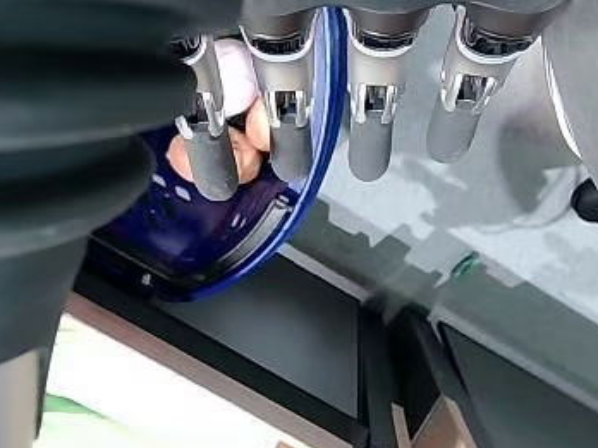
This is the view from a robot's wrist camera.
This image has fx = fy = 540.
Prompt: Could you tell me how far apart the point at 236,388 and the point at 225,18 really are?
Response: 40.2 cm.

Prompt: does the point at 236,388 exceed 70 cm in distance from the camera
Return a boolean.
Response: False

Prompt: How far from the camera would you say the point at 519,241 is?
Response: 79.0 cm.

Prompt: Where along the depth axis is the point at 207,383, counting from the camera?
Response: 42.2 cm.

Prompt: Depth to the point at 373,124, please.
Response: 18.3 cm.

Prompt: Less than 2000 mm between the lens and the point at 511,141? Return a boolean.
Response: True

